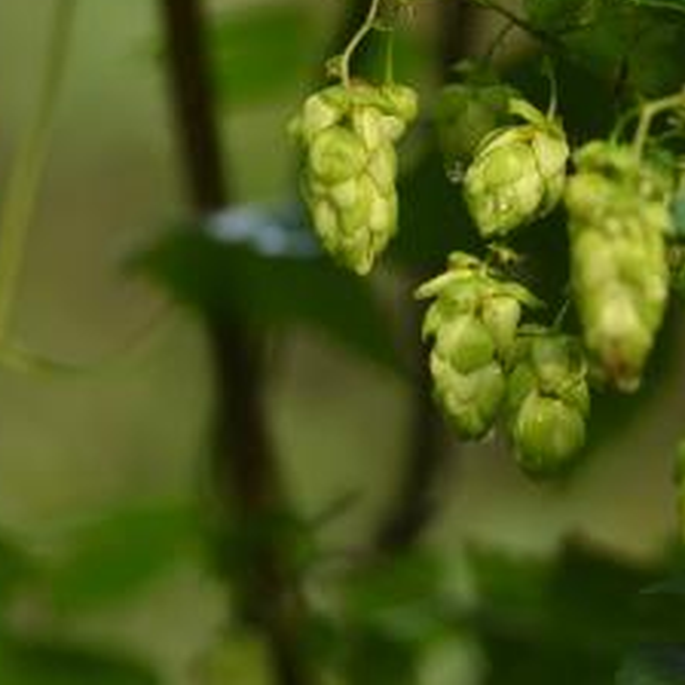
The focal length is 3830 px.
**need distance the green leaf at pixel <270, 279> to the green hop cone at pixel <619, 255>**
15.1 inches

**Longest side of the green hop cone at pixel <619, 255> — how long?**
1.5 inches

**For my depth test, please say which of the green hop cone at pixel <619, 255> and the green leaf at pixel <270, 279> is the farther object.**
The green leaf

